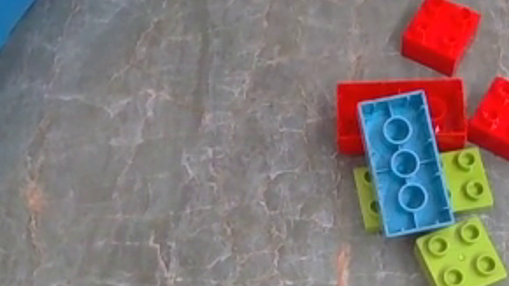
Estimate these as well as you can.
What width must the gripper clear to close on the red lego at (439, 34)?
Answer: 33 millimeters
Find the depth of the red lego at (439, 34).
Answer: 366 millimeters
Tell me the distance from the camera to the yellow-green brick at (458, 258).
Answer: 315 millimeters
